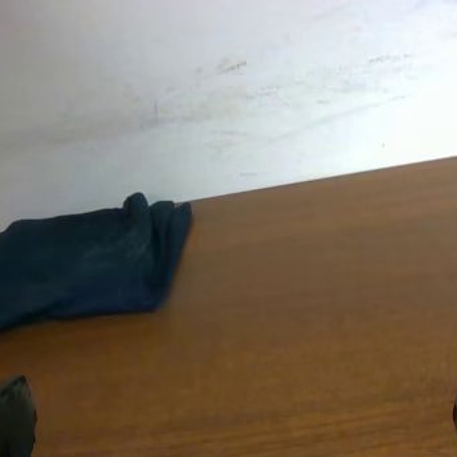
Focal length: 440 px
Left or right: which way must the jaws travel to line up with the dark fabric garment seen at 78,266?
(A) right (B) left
(B) left
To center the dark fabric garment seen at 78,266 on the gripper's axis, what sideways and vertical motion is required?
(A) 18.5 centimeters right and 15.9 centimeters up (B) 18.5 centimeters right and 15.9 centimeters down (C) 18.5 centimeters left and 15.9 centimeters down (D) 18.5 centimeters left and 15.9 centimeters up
(C) 18.5 centimeters left and 15.9 centimeters down
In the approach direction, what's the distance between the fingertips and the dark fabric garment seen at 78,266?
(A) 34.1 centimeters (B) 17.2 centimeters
(A) 34.1 centimeters
